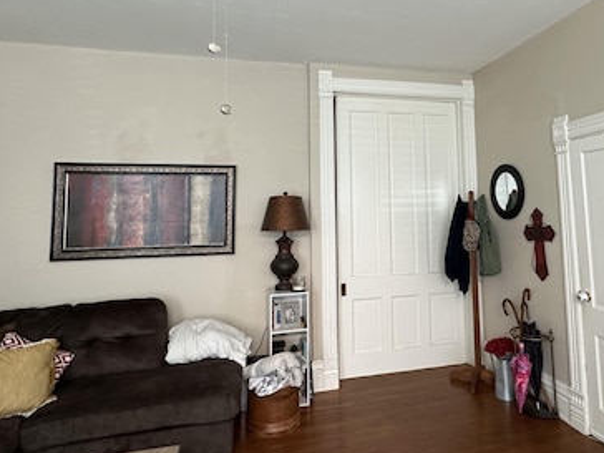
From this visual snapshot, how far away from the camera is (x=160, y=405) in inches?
108

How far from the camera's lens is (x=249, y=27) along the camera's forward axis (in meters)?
3.08

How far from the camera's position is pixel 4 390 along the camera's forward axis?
2.72 metres

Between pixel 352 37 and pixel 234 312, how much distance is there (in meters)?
2.40

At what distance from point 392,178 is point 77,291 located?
2.67 metres

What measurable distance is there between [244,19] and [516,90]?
2.19 m

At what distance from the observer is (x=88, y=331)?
332cm

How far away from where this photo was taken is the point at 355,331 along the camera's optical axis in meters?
4.03

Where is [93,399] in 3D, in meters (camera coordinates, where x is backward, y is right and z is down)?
(-2.83, -1.13, 0.93)

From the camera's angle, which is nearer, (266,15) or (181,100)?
(266,15)

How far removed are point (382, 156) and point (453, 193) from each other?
79 centimetres

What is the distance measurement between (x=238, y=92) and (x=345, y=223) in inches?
58.6

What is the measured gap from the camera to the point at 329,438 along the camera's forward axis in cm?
307

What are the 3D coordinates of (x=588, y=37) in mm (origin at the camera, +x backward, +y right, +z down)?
(-2437, 1855, -1221)

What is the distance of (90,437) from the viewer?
2.69 m

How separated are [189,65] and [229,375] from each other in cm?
244

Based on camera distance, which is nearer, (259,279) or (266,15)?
(266,15)

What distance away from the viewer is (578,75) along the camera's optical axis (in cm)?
256

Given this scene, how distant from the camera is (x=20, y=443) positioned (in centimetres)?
266

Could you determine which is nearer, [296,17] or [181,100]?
[296,17]

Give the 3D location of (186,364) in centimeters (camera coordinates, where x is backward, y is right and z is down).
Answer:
(-328, -74, 90)
